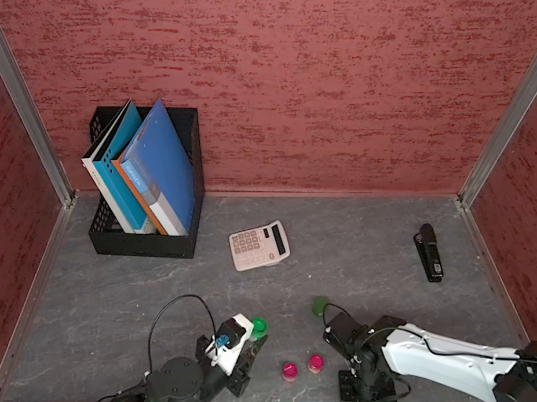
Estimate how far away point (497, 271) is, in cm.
112.6
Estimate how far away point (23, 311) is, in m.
1.039
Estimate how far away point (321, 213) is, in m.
1.199
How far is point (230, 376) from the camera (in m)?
0.646
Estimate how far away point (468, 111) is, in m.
1.053
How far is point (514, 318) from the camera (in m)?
1.035
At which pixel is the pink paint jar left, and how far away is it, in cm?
(290, 372), 88.3 cm
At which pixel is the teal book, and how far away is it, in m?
(128, 122), 0.964 m
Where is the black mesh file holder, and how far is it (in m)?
(107, 229), 1.137 m
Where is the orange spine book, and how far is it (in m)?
(118, 163), 0.878 m
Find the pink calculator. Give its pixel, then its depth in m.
(267, 244), 1.087 m
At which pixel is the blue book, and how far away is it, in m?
(160, 165), 1.063 m
